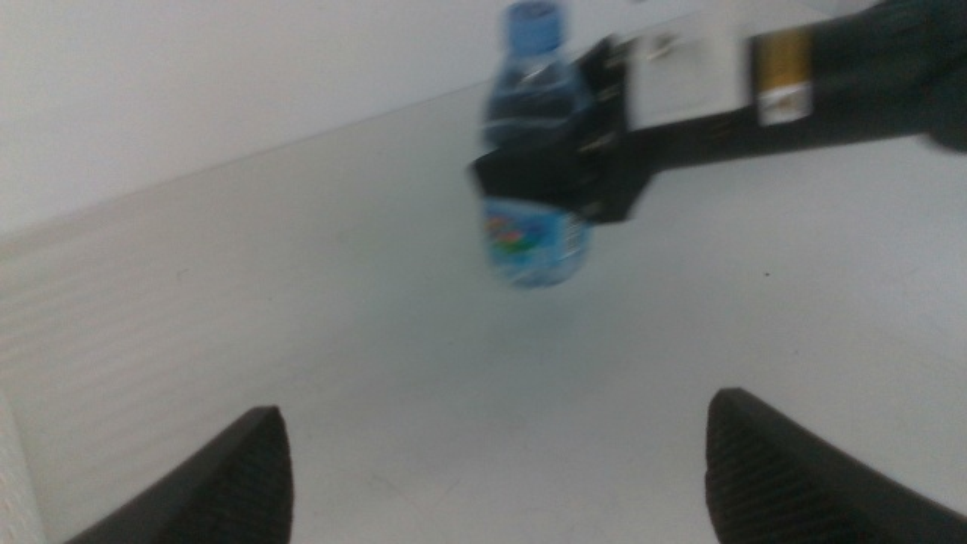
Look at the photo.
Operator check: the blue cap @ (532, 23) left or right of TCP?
right

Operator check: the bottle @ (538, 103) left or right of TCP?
right

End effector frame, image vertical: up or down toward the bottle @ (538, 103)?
up

